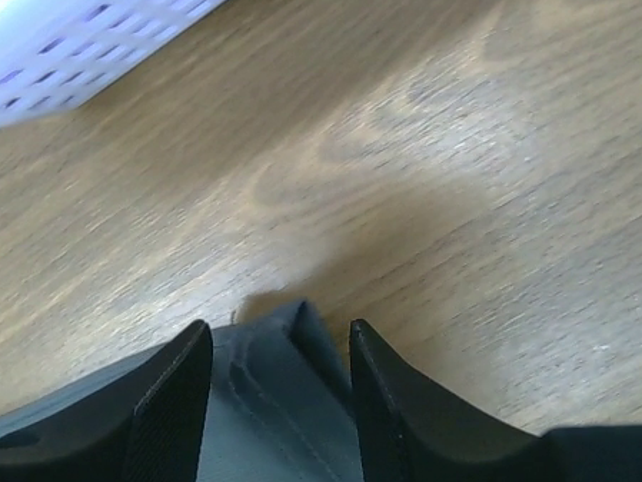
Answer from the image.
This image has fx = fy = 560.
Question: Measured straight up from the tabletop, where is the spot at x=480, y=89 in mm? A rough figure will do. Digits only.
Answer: 0

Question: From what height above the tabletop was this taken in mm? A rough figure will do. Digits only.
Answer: 157

